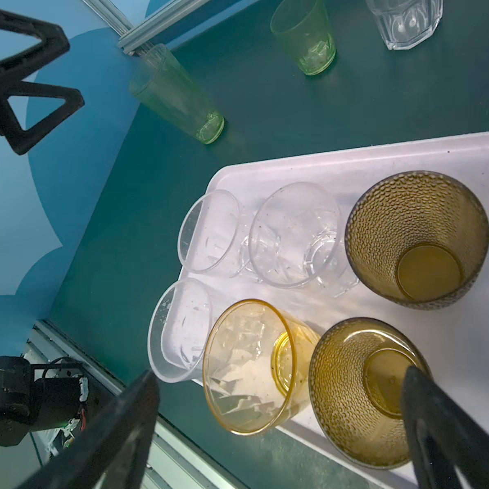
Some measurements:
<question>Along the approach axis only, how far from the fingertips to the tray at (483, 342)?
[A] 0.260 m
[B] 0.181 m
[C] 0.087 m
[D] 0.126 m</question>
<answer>C</answer>
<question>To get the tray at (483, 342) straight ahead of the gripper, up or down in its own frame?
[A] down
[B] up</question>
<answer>A</answer>
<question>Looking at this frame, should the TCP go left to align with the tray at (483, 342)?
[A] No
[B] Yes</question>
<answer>A</answer>
